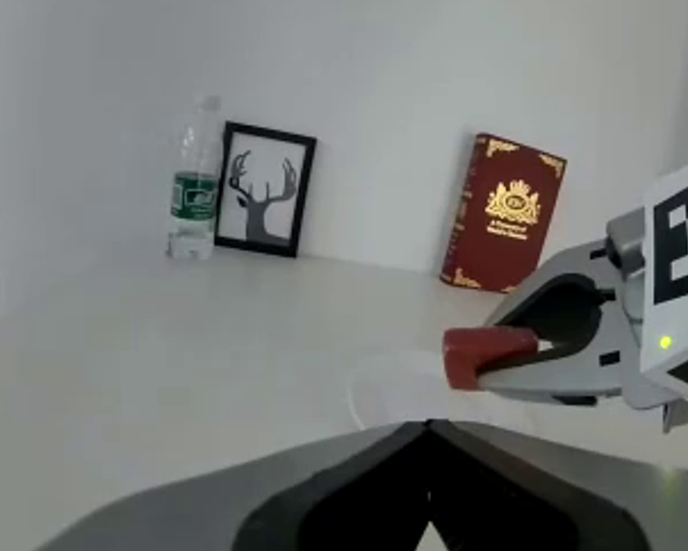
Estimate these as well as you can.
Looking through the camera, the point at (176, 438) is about 8.2in away.
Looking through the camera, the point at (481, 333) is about 8.1in away.
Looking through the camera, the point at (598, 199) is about 22.4in away.
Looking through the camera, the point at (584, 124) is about 20.4in away.
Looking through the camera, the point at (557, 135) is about 20.8in away.
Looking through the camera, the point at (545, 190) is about 20.5in away.
